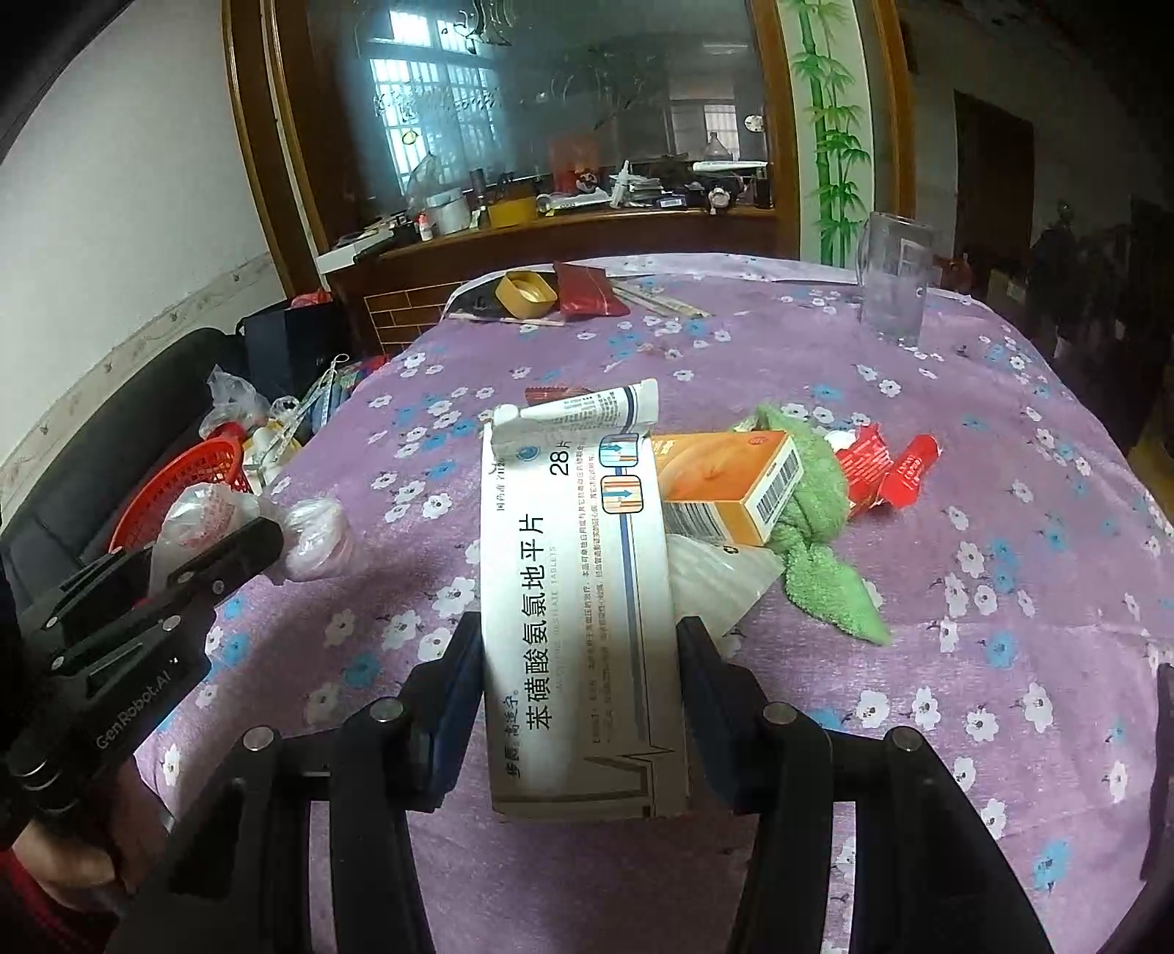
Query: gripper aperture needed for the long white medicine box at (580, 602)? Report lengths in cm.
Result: Around 5.0 cm
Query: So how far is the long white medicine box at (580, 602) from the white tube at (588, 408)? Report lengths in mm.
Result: Around 53 mm
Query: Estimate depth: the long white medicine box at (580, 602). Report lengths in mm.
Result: Around 113 mm
